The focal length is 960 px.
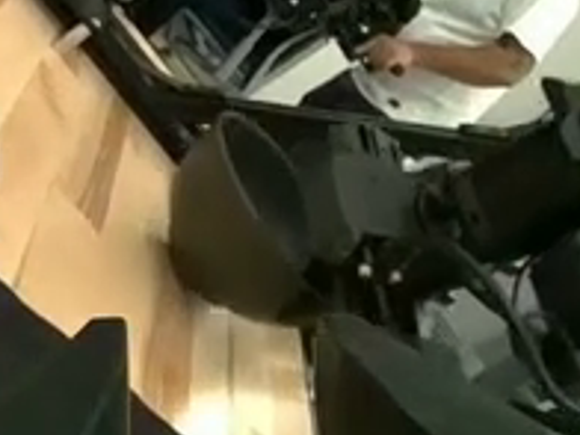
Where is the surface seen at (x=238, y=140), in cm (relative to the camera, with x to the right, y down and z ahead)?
(-3.9, -5.4, 68.0)

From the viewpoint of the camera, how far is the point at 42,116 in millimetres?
582

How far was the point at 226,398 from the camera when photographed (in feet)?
1.953

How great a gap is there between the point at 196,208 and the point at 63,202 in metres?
0.124

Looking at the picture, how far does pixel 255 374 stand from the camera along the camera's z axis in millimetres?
675

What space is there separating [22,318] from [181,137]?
41.2 centimetres

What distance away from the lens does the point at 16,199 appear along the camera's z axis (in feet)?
1.568

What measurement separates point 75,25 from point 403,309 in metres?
0.363

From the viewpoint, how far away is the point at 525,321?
497 millimetres

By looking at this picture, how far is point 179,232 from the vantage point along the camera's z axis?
647 millimetres

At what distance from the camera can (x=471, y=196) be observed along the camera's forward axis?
20.65 inches

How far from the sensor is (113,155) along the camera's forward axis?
0.659 metres

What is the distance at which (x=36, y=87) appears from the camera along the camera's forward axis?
59.9 cm

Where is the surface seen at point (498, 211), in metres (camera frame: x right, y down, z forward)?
(0.105, -0.003, 0.516)

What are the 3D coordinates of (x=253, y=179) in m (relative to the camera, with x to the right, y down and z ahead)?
(-0.029, -0.028, 0.691)

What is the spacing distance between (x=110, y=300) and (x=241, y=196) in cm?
13.4
